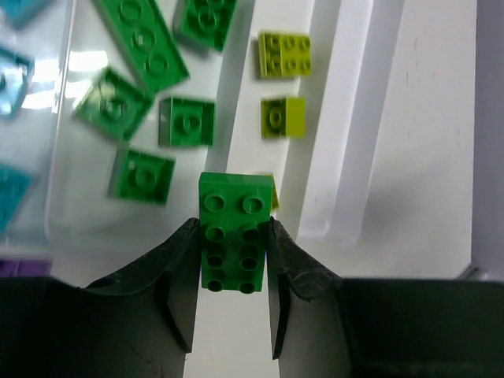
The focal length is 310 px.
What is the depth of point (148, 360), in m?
0.07
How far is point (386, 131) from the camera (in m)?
0.36
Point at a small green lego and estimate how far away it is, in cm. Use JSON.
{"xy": [186, 120], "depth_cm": 20.1}
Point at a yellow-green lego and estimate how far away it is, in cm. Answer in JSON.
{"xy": [284, 51], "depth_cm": 23.7}
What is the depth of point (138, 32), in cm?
18.6
